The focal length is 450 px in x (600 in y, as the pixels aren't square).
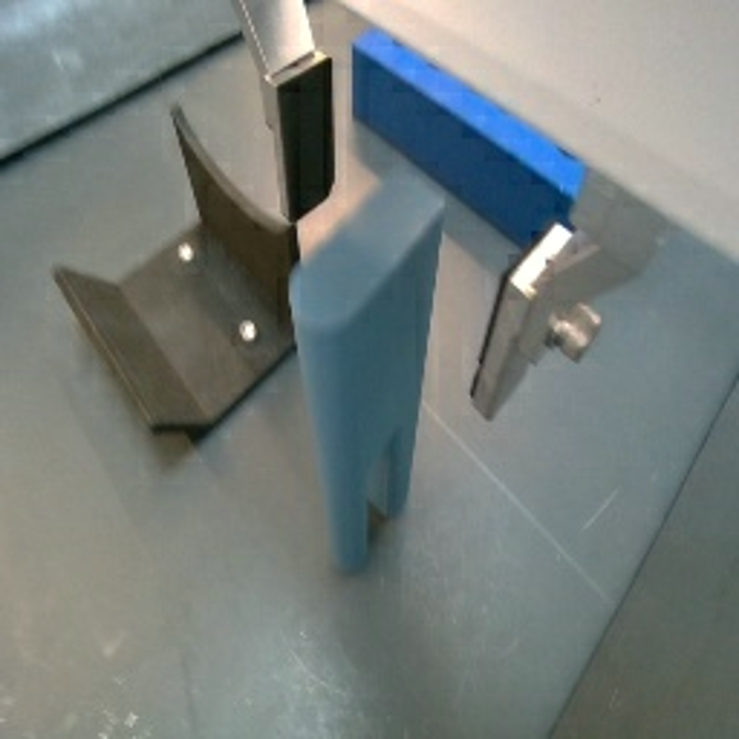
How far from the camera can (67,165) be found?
0.383 m

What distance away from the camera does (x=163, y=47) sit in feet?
1.424

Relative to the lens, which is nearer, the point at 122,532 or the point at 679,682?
the point at 679,682

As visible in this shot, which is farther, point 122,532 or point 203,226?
point 203,226

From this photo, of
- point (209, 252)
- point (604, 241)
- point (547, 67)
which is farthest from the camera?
point (209, 252)

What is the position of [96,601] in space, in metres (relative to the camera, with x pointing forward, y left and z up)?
(0.227, 0.134, -0.087)

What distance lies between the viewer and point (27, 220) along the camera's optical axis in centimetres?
35.2

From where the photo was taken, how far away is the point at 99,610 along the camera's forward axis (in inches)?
8.86

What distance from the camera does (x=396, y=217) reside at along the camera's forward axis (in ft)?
0.420

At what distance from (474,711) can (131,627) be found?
168 mm

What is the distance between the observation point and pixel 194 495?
0.252 m

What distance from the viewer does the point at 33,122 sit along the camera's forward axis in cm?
38.7

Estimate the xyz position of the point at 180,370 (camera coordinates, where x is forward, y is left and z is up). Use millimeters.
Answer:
(281, 112, 1)

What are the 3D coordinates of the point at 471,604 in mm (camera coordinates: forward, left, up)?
(226, -56, -87)

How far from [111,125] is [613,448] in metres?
0.450

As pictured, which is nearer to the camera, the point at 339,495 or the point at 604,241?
the point at 604,241

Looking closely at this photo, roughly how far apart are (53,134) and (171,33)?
133 mm

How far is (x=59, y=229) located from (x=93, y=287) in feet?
0.311

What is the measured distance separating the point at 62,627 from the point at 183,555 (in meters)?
0.061

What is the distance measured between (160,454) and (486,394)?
0.682ft

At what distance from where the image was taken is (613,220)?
0.087 metres

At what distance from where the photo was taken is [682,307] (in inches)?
12.23

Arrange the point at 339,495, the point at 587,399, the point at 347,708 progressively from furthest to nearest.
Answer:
the point at 587,399 → the point at 347,708 → the point at 339,495
